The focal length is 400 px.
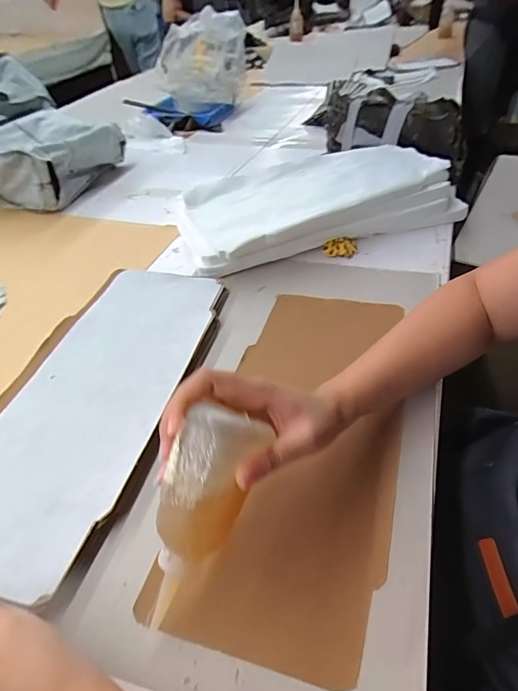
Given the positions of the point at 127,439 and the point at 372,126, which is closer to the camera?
the point at 127,439

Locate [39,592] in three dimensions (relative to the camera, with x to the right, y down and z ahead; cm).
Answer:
(-17.0, 19.1, 29.7)

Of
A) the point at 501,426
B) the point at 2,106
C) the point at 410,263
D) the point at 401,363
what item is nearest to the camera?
the point at 401,363

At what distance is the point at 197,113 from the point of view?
1151 mm

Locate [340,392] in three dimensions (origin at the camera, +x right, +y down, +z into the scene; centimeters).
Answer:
(6.9, 4.1, 33.0)

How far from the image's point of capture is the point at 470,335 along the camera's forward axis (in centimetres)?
37.5

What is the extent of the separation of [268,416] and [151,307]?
317mm

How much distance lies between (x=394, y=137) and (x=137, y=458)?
74.8 centimetres

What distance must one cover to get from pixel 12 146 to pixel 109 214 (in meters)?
0.189

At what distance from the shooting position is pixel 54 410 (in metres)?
0.415

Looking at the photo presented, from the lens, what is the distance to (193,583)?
294 mm

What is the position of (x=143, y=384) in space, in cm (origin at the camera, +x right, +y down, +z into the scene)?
(-12.7, 4.6, 44.6)

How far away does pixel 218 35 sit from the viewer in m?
1.184

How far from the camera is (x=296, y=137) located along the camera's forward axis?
110.3 cm

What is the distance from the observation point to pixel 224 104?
118.8 cm

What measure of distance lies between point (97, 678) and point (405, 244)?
644mm

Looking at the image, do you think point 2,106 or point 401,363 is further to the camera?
point 2,106

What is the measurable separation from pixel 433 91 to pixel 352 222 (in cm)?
111.0

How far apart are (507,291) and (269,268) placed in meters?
0.346

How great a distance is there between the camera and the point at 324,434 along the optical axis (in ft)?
0.946

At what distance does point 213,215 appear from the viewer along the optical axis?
618 mm

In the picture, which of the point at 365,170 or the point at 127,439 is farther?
the point at 365,170

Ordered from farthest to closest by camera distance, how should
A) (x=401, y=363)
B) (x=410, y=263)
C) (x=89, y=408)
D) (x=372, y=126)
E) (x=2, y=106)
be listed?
(x=2, y=106)
(x=372, y=126)
(x=410, y=263)
(x=89, y=408)
(x=401, y=363)
